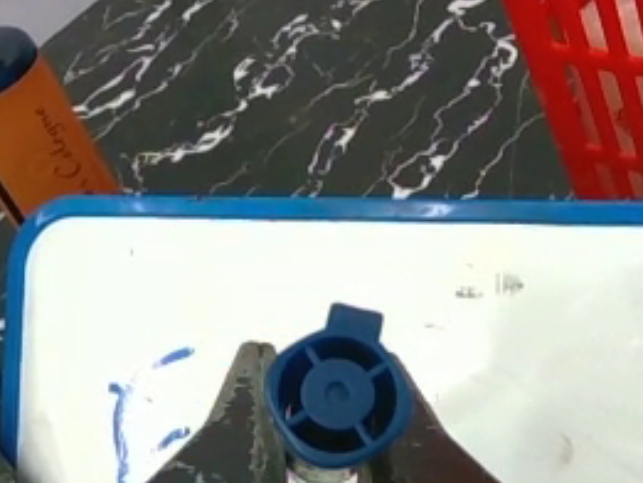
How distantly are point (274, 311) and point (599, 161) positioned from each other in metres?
0.186

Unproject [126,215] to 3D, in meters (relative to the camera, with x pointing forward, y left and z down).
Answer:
(0.264, 0.053, -0.007)

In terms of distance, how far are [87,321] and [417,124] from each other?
312 millimetres

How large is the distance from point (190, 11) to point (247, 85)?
139 mm

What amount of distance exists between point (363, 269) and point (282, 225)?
25 millimetres

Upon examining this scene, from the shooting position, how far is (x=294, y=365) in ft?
0.312

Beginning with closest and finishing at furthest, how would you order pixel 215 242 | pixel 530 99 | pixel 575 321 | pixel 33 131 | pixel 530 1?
pixel 575 321
pixel 215 242
pixel 530 1
pixel 33 131
pixel 530 99

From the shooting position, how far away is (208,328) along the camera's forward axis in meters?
0.253

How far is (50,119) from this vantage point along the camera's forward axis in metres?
0.461

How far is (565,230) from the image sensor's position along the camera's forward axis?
0.223 m

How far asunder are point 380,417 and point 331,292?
0.148m

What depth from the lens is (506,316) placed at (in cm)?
22.6

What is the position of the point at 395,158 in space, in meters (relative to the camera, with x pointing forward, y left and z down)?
(0.524, -0.040, -0.045)

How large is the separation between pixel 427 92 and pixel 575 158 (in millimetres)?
186

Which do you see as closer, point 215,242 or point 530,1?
point 215,242

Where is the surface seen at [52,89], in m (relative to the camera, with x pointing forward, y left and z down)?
(0.461, 0.127, -0.072)

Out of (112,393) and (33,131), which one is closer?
(112,393)

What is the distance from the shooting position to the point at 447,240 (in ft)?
0.763

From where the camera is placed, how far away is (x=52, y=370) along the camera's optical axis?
0.268m

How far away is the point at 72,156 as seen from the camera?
1.554 ft

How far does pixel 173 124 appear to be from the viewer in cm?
62.1

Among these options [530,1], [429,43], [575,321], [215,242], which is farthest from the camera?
[429,43]

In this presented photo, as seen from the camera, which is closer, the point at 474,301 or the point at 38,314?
the point at 474,301
